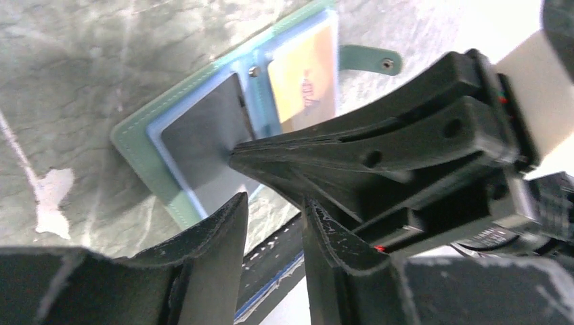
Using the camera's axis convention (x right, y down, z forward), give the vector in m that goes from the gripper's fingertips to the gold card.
0.016, -0.076, 0.028
